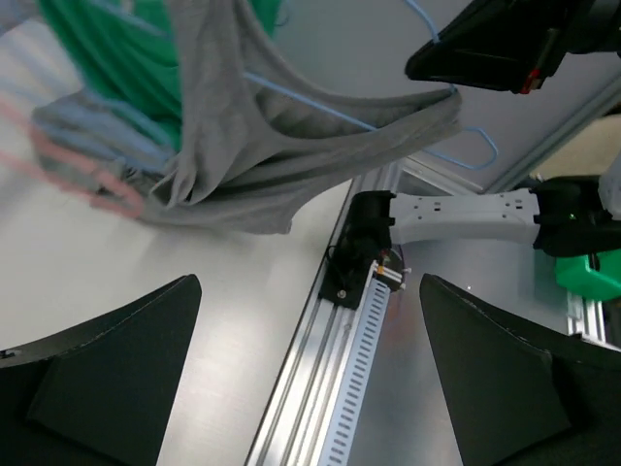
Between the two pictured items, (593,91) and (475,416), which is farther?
(593,91)

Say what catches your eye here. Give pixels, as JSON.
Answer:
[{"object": "hanger", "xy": [330, 112]}]

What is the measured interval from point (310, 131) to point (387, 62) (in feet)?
1.321

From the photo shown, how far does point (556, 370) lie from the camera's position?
67 mm

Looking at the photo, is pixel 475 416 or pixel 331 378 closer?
pixel 475 416

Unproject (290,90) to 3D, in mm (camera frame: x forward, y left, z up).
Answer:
(334, 19, 130)

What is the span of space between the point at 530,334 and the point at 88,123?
0.700 metres

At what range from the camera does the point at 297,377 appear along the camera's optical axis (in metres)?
0.551

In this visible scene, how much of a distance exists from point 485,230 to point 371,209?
156mm

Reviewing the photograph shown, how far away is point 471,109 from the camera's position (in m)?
0.709

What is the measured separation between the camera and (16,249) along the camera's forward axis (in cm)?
52.6

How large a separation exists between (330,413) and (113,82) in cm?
57.9

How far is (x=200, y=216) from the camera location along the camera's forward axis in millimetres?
520

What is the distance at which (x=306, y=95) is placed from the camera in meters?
0.336

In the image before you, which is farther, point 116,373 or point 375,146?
point 375,146

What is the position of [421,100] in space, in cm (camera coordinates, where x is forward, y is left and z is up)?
(32.5, -9.3, 11.9)

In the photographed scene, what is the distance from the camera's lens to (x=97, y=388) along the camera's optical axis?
81 mm

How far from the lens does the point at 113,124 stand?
593 millimetres
